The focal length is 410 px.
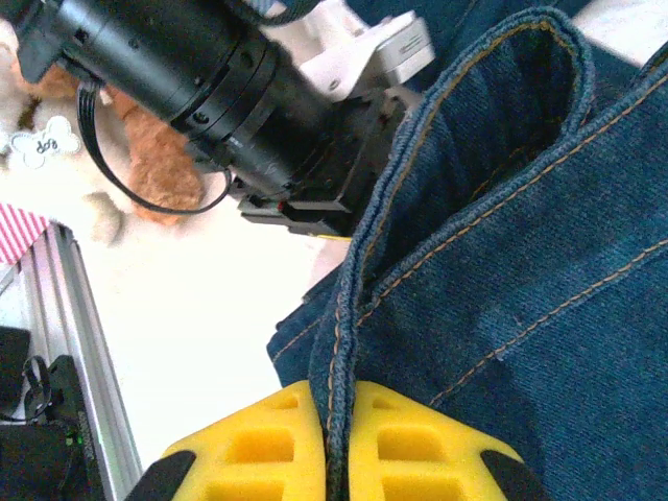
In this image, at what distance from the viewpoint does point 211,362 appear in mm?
319

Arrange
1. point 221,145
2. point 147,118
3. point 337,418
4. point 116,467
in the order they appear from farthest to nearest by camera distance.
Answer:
point 147,118 → point 116,467 → point 221,145 → point 337,418

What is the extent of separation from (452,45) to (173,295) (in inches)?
11.69

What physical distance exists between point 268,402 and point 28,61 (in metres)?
0.15

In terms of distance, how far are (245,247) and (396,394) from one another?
10.73 inches

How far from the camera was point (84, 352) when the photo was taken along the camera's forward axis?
0.41 meters

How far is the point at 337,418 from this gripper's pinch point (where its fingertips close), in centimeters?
2.5

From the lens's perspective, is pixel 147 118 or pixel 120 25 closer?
pixel 120 25

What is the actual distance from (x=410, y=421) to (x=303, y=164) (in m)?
0.13

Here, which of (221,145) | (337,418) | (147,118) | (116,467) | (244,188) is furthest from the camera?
(147,118)

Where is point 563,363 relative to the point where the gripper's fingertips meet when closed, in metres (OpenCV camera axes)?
(0.070, -0.001, 0.032)

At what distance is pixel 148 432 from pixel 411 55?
33.2 cm

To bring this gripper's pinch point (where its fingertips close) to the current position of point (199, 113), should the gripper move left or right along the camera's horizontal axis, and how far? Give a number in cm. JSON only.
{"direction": "left", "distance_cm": 5.1}

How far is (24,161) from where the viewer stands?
0.37m

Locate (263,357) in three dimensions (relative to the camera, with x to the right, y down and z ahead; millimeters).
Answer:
(-47, 76, 295)

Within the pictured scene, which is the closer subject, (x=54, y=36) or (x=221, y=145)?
(x=54, y=36)

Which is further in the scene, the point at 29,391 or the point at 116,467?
the point at 29,391

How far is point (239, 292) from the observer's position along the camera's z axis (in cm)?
32.9

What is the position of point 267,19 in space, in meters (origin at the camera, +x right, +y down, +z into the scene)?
(-0.022, -0.085, 0.149)

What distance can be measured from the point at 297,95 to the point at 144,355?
0.29 m

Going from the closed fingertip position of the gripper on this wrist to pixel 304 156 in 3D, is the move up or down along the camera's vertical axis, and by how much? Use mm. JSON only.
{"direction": "up", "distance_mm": 77}

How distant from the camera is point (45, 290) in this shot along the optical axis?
0.49m

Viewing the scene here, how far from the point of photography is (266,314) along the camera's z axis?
12.10 inches

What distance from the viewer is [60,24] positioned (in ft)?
0.41

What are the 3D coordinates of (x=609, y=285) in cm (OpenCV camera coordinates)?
(8.3, 1.0, 12.0)

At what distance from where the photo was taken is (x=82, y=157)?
0.38 meters

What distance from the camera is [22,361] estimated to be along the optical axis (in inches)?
17.64
